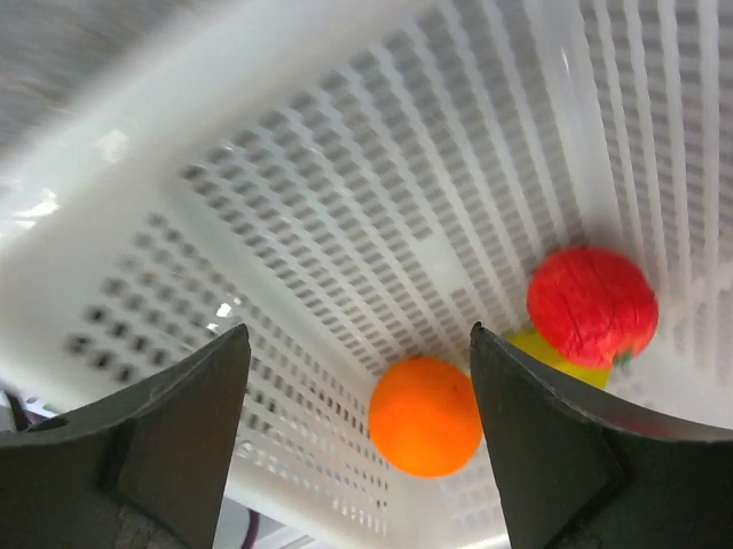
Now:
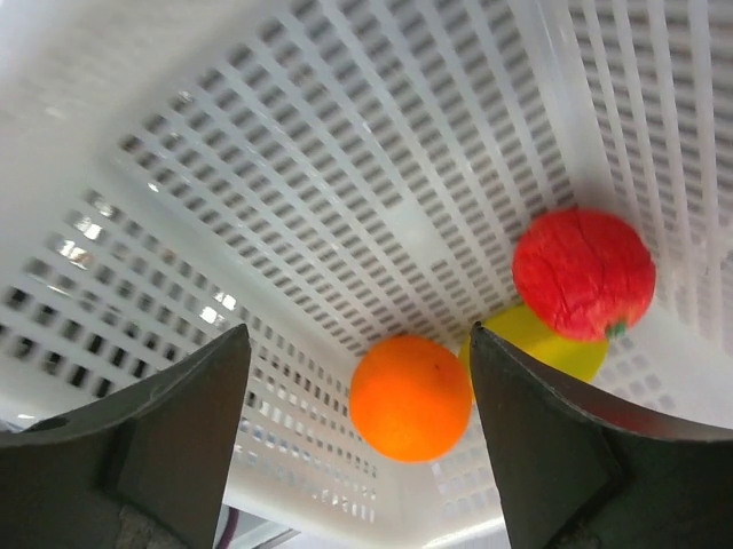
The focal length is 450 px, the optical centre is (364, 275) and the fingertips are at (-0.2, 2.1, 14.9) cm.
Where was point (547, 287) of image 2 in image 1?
[561, 317]
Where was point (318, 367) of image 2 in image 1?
[339, 385]
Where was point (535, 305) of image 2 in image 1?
[548, 334]
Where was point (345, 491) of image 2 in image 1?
[361, 503]
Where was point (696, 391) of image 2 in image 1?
[691, 416]
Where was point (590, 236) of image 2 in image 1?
[602, 272]
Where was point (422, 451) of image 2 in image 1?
[435, 467]
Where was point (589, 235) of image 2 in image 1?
[601, 271]
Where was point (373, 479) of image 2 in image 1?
[388, 493]
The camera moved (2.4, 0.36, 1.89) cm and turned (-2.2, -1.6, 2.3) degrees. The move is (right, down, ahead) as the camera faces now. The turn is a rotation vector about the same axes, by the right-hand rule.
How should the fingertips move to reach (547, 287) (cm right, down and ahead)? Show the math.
Same point in image 1: (561, 317)
Lens distortion: small
Without the rotation = (561, 317) rotated by (2.2, 1.6, -2.3) degrees = (577, 292)
Disparity in x = 577 - 547 = 30 px
Pixels from centre = 577 - 364 = 213 px
Depth = (focal length * move right - pixels from centre * move ahead) / disparity = (450 * 2.4 - 213 * 1.89) / 30 = (1080 - 402.57) / 30 = 677.43 / 30 = 22.6 cm
Right of the camera = (x - centre x) * depth / focal length = (547 - 364) * 22.6 / 450 = 9.2 cm
Down from the camera = (y - centre y) * depth / focal length = (287 - 275) * 22.6 / 450 = 0.6 cm
Offset = (right, down, depth) - fingertips = (9.2, 0.6, 22.6) - (-0.2, 2.1, 14.9) = (9.4, -1.5, 7.7) cm
Between the fingers? no
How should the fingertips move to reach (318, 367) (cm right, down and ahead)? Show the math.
Same point in image 1: (339, 385)
Lens distortion: small
Without the rotation = (339, 385) rotated by (2.2, 1.6, -2.3) degrees = (356, 367)
Disparity in x = 356 - 318 = 38 px
Pixels from centre = 356 - 364 = -8 px
Depth = (focal length * move right - pixels from centre * move ahead) / disparity = (450 * 2.4 - (-8) * 1.89) / 38 = (1080 - (-15.12)) / 38 = 1095.12 / 38 = 28.8 cm
Right of the camera = (x - centre x) * depth / focal length = (318 - 364) * 28.8 / 450 = -2.9 cm
Down from the camera = (y - centre y) * depth / focal length = (367 - 275) * 28.8 / 450 = 5.9 cm
Offset = (right, down, depth) - fingertips = (-2.9, 5.9, 28.8) - (-0.2, 2.1, 14.9) = (-2.7, 3.8, 13.9) cm
Between the fingers? no
